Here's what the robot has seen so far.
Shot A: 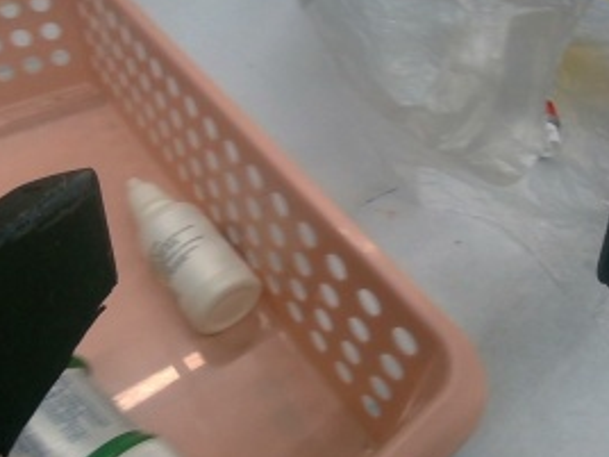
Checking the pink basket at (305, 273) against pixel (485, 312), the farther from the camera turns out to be pixel (485, 312).
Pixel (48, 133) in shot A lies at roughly 27.3 cm from the camera.
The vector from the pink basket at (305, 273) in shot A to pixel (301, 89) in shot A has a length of 17.5 cm.
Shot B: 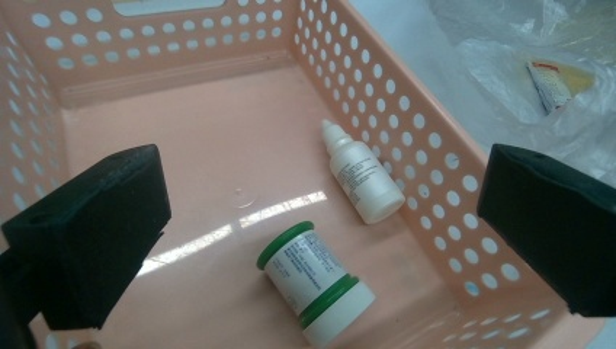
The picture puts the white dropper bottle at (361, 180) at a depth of 20.1 cm.
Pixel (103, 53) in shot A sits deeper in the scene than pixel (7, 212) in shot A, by 19.1 cm.
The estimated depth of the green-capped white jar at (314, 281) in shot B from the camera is 15.4 cm.
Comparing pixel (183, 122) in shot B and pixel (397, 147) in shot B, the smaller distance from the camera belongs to pixel (397, 147) in shot B.
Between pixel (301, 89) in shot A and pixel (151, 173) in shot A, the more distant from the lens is pixel (301, 89) in shot A.
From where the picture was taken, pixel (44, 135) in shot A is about 27.3 cm away.
